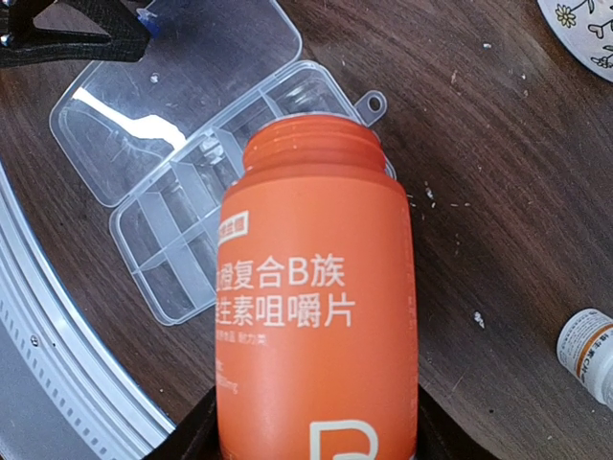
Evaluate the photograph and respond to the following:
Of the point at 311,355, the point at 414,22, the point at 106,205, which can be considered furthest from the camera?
the point at 106,205

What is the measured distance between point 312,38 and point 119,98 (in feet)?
0.380

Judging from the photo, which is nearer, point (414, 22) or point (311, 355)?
point (311, 355)

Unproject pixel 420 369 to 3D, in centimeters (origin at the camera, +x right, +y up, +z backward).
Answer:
(5.2, -6.7, -13.7)

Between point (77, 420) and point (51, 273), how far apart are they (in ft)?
0.444

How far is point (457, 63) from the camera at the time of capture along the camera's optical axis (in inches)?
4.74

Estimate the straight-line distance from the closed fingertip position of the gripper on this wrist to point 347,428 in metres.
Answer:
0.044

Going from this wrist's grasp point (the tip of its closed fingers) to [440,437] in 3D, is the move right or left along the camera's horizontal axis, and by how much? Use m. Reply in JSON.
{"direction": "right", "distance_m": 0.028}

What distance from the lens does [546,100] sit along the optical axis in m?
0.113

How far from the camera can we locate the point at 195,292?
0.513 ft

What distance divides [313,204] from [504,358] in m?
0.131

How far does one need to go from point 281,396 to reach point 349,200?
41 mm

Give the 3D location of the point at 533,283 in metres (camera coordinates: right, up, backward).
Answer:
(0.101, -0.025, -0.123)

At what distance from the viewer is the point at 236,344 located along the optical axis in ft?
0.206

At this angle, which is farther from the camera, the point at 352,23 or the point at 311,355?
the point at 352,23

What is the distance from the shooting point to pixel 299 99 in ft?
0.442

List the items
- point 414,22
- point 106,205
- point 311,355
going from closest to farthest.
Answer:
point 311,355 → point 414,22 → point 106,205

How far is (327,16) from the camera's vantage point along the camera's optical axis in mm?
129

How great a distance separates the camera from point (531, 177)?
0.390ft

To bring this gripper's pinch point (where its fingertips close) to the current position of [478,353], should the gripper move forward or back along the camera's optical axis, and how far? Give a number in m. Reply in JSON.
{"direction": "forward", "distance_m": 0.039}

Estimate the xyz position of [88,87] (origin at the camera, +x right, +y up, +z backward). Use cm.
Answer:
(-14.3, 9.0, -16.2)

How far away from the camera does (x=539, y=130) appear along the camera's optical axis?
0.116m

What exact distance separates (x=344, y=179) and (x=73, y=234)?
7.76 inches

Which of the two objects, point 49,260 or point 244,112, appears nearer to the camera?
point 244,112

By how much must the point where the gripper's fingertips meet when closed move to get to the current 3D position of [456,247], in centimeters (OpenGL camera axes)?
(6.0, 4.6, -3.7)

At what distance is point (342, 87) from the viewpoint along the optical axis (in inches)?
5.21

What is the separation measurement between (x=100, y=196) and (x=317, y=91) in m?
0.139
